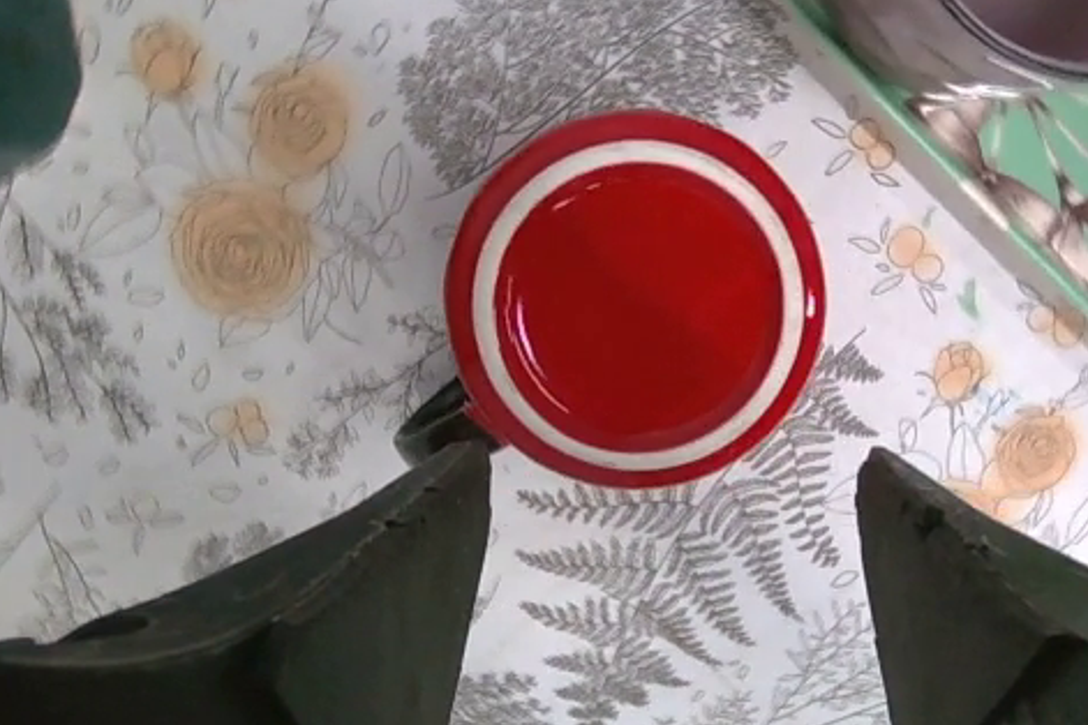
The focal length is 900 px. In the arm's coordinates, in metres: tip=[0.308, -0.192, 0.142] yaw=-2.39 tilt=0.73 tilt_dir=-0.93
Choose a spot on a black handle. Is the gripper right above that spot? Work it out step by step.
Black handle: at (442, 421)
Going straight down, the gripper lands at: (651, 409)
Gap right in the picture ≈ -0.054 m
Gap up in the picture ≈ -0.015 m
Picture right, in the arm's axes = (cos(yaw), sin(yaw)) = (cos(-2.39), sin(-2.39)) = (-0.731, -0.683)
Picture up, in the arm's axes = (-sin(yaw), cos(yaw)) = (0.683, -0.731)
Move = gap right × picture right + gap up × picture up = -0.054 × (-0.731, -0.683) + (-0.015) × (0.683, -0.731) = (0.029, 0.048) m
Goal = tip + move = (0.308, -0.192) + (0.029, 0.048) = (0.337, -0.144) m
Distance to move = √(0.029² + 0.048²) = 0.056 m
Lined up (within 0.02 m)? 0.056 ≥ 0.02, so no
